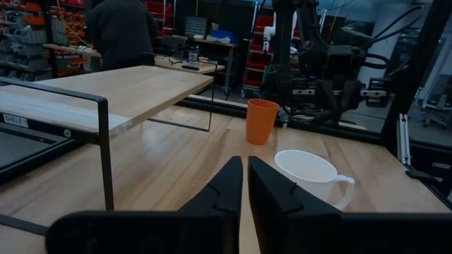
Can the hand, opened 20 cm, get around the orange-red cup?
A: No B: Yes
B
Tell me how far into the scene the mug near (306, 168) sits, measured from the camera.
A: 34 cm B: 23 cm C: 50 cm
A
Which object has the greater depth, the handle or the orange-red cup?
A: the handle B: the orange-red cup
B
length the orange-red cup please
A: 3 cm B: 6 cm C: 12 cm
C
